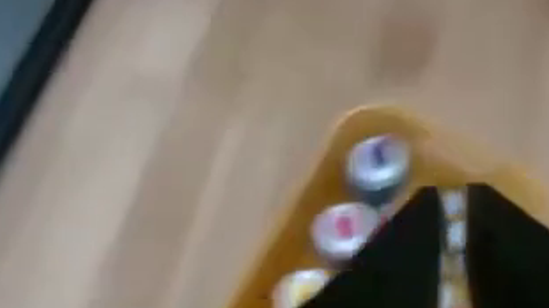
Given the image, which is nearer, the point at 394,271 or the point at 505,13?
the point at 394,271

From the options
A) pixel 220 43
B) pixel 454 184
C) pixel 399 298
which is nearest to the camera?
pixel 399 298

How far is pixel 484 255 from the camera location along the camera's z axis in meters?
0.09

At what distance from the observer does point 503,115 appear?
0.42 m

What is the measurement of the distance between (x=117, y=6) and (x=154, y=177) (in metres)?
0.16

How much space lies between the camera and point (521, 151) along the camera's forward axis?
1.350 feet

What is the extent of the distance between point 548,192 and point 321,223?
0.19 meters

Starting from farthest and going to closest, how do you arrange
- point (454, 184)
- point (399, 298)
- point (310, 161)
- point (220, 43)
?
point (220, 43)
point (310, 161)
point (454, 184)
point (399, 298)

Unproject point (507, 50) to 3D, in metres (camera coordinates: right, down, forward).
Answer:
(0.192, -0.085, 0.445)

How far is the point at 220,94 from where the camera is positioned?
1.509ft

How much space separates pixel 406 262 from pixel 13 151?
44.0 centimetres

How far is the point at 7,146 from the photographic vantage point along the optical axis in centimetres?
46.5

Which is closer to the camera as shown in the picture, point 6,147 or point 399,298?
point 399,298

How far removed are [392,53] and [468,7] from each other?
82mm

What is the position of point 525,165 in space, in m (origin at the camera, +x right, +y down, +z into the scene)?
(0.188, 0.010, 0.407)

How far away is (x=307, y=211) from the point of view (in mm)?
356

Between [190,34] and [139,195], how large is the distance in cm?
13.8

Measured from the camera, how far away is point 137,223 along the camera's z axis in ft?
1.41

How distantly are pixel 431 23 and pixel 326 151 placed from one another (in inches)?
7.32

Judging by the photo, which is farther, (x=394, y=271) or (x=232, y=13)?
(x=232, y=13)

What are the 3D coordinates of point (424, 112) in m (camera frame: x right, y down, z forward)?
(0.116, -0.032, 0.433)

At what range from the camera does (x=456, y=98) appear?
0.43 m

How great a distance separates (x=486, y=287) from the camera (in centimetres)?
8.5
